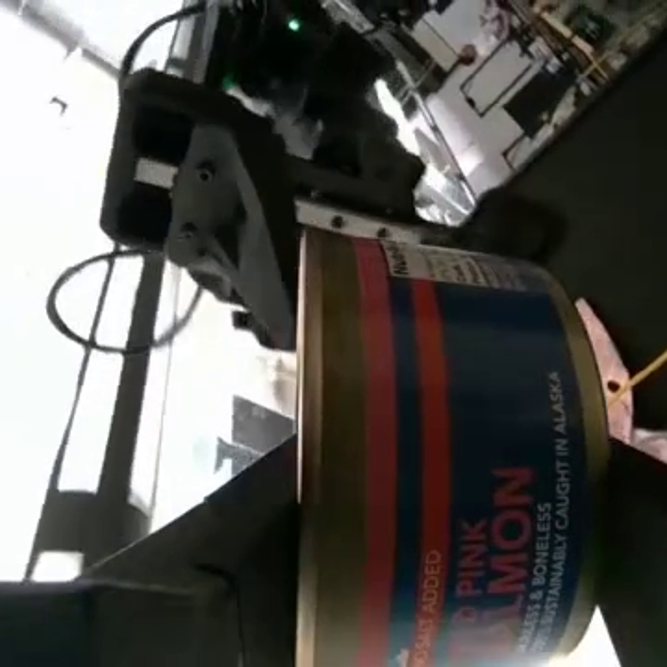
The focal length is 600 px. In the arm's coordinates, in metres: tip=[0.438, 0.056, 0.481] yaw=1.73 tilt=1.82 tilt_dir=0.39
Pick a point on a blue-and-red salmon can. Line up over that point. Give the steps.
Blue-and-red salmon can: at (456, 451)
Spot straight below the gripper: (581, 361)
Error right in the image: about -0.015 m
Error up in the image: about 0.018 m (measured parallel to the ground, though from here the point appears below the landing spot)
Image right, in the arm's axes = (cos(yaw), sin(yaw)) = (cos(1.73), sin(1.73)) = (-0.159, 0.987)
Image up, in the arm's axes = (-sin(yaw), cos(yaw)) = (-0.987, -0.159)
Move = error right * image right + error up * image up = -0.015 * (-0.159, 0.987) + 0.018 * (-0.987, -0.159) = (-0.015, -0.018) m
New position = tip + move = (0.438, 0.056) + (-0.015, -0.018) = (0.423, 0.038) m
Distance to move = sqrt((-0.015)^2 + (-0.018)^2) = 0.023 m
Already lined up (within 0.02 m)? 0.023 >= 0.02, so no
